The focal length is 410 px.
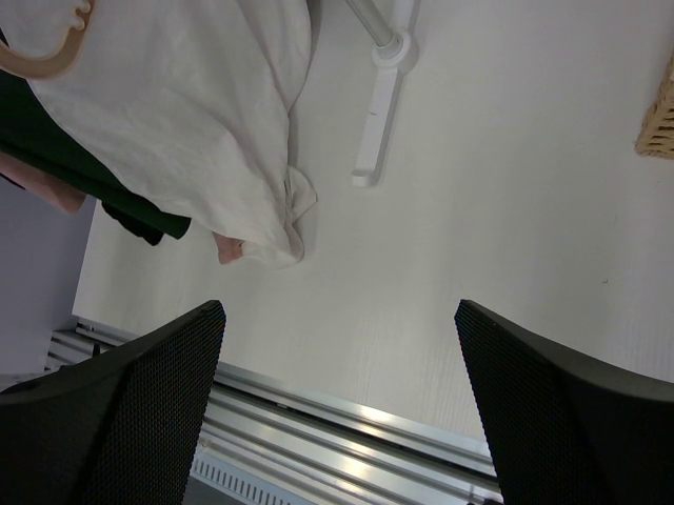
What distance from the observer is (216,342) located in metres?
0.144

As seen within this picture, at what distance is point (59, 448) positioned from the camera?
0.213 feet

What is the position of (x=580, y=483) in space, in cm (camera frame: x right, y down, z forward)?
(4.3, 4.1, 7.4)

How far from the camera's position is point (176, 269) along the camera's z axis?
681mm

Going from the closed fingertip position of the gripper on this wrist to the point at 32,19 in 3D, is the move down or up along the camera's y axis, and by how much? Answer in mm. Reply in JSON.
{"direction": "up", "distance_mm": 197}

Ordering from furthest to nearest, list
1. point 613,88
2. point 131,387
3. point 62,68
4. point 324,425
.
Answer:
point 324,425
point 613,88
point 62,68
point 131,387

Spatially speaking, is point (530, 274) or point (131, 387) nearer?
point (131, 387)

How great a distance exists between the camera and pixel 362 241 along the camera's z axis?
535mm

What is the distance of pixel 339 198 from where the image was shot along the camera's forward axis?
0.561m

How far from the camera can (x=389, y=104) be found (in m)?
0.528

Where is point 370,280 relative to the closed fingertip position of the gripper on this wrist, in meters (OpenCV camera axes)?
(0.038, 0.010, 0.374)

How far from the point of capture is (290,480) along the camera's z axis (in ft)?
1.740

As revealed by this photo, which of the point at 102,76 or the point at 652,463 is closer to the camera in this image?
the point at 652,463

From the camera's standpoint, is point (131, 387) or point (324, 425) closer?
point (131, 387)

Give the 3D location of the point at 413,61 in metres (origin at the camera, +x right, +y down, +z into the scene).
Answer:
(0.094, -0.254, 0.533)

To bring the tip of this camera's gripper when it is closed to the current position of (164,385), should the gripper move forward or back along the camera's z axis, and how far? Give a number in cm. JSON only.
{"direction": "back", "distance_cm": 4.7}

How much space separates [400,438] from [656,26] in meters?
0.519

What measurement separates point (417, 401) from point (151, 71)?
0.495m

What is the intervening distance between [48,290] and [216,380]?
17.12 inches

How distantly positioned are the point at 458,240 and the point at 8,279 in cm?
77.5

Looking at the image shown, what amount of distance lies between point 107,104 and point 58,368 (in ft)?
1.942

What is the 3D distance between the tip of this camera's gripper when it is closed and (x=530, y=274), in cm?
35.6

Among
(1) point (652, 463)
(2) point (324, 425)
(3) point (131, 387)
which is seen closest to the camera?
(1) point (652, 463)

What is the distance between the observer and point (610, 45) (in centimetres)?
43.8

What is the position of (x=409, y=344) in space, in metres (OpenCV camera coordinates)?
(0.080, 0.104, 0.488)

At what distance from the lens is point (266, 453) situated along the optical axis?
0.552 metres

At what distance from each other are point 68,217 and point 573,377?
3.038ft
